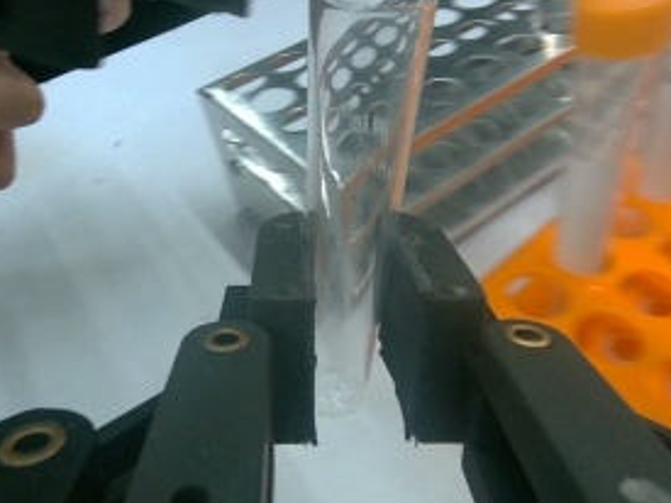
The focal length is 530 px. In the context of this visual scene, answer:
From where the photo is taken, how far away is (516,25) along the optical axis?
23.6 cm

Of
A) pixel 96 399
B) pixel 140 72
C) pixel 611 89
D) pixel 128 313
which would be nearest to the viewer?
pixel 611 89

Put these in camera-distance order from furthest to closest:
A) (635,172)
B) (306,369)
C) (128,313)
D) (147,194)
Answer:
(147,194) → (128,313) → (635,172) → (306,369)

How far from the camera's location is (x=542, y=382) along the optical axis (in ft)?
0.214

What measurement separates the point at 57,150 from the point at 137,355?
0.209 meters

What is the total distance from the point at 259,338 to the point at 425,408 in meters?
0.029

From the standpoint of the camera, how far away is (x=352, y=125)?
0.074 m

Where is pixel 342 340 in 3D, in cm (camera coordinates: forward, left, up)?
(9.7, -0.1, -1.6)

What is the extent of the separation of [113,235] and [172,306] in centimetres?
7.2

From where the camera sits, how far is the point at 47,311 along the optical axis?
25.4cm

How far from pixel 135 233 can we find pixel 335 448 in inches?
6.68

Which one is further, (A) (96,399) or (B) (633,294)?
(A) (96,399)

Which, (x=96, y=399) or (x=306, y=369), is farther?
(x=96, y=399)

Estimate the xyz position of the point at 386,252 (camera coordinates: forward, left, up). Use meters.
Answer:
(0.089, -0.008, 0.000)

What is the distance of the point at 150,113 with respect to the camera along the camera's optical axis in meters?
0.381

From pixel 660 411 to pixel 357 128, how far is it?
0.371ft

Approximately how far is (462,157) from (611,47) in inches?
4.17

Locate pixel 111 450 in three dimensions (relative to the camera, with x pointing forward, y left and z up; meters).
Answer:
(0.063, 0.027, -0.024)

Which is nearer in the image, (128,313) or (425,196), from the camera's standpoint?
(425,196)

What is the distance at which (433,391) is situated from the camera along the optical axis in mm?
81

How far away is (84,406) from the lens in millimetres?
213

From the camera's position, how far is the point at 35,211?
0.315 meters

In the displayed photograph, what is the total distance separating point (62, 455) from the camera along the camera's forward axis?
54 mm
